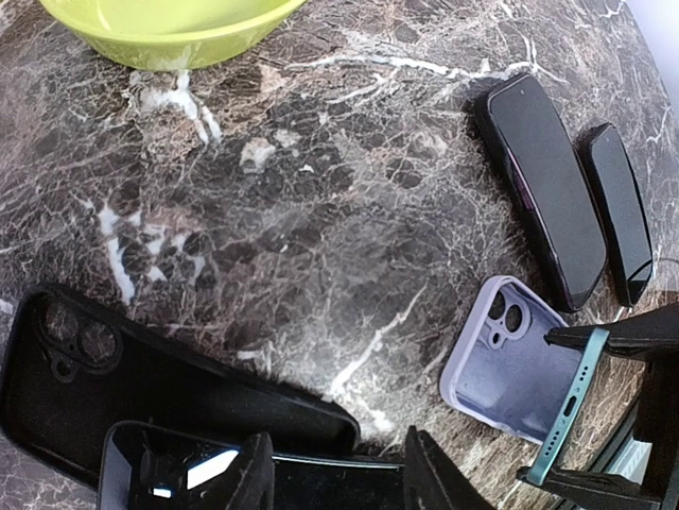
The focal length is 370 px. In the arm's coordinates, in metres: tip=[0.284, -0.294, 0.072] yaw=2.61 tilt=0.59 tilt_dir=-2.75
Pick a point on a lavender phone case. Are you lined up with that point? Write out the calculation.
Lavender phone case: pixel (507, 379)
Spot straight below the gripper: (293, 398)
Offset right in the image ≈ 0.128 m
Offset up in the image ≈ -0.014 m (measured parallel to the ground, though from here the point appears above the landing spot)
Image right, in the arm's axes = (cos(yaw), sin(yaw)) = (cos(2.61), sin(2.61)) = (-0.862, 0.507)
Image up, in the arm's axes = (-sin(yaw), cos(yaw)) = (-0.507, -0.862)
Move = offset right × image right + offset up × image up = 0.128 × (-0.862, 0.507) + (-0.014) × (-0.507, -0.862) = (-0.103, 0.077) m
Goal = tip + move = (0.284, -0.294) + (-0.103, 0.077) = (0.181, -0.217) m
Distance to move = √((-0.103)² + 0.077²) = 0.129 m
Lined up (within 0.02 m)? 0.129 ≥ 0.02, so no
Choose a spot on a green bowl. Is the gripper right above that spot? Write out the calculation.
Green bowl: pixel (150, 47)
Spot straight below the gripper: (293, 398)
Offset right in the image ≈ -0.054 m
Offset up in the image ≈ 0.118 m
Image right, in the arm's axes = (cos(yaw), sin(yaw)) = (cos(2.61), sin(2.61)) = (-0.862, 0.507)
Image up, in the arm's axes = (-sin(yaw), cos(yaw)) = (-0.507, -0.862)
Move = offset right × image right + offset up × image up = -0.054 × (-0.862, 0.507) + 0.118 × (-0.507, -0.862) = (-0.013, -0.129) m
Goal = tip + move = (0.284, -0.294) + (-0.013, -0.129) = (0.271, -0.423) m
Distance to move = √((-0.013)² + (-0.129)²) = 0.130 m
Lined up (within 0.02 m)? 0.130 ≥ 0.02, so no
